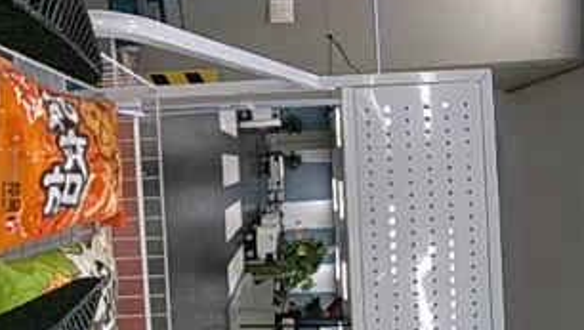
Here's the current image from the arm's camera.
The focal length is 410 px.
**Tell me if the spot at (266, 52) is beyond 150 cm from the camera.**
Yes.

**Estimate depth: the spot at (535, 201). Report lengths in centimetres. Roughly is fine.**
About 264 cm.

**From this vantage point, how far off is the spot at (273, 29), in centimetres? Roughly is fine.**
About 218 cm.

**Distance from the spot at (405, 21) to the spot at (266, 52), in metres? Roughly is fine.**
About 0.73 m.

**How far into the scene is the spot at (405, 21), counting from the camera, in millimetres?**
About 2181 mm.

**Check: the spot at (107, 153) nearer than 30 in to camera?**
Yes.

